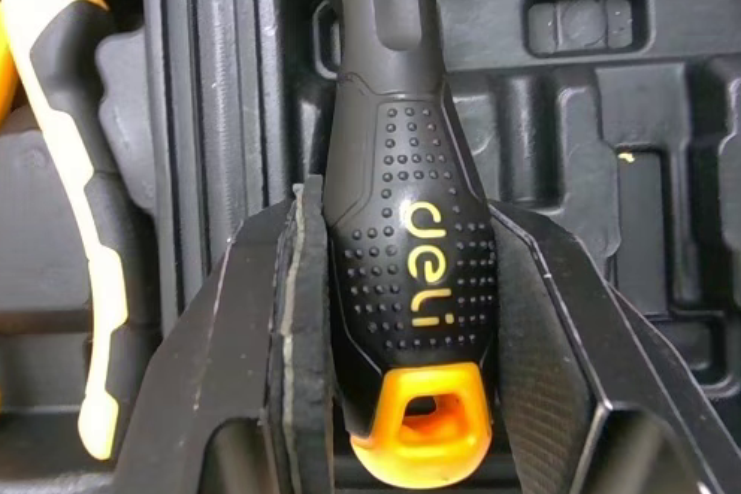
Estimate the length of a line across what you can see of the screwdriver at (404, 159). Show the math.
Real span: about 2.0 cm
Edges: (327, 164), (471, 156)
Span in the image = sqrt((471 - 327)^2 + (164 - 156)^2) = 144 px
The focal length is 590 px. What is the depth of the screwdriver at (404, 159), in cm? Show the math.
Depth = focal length * real span / span in the image = 590 * 2.0 / 144 = 8.2 cm
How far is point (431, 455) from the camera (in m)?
0.08
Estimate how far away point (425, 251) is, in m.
0.08
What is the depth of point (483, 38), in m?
0.12
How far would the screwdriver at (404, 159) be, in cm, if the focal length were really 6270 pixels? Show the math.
Depth = focal length * real span / span in the image = 6270 * 2.0 / 144 = 87.1 cm
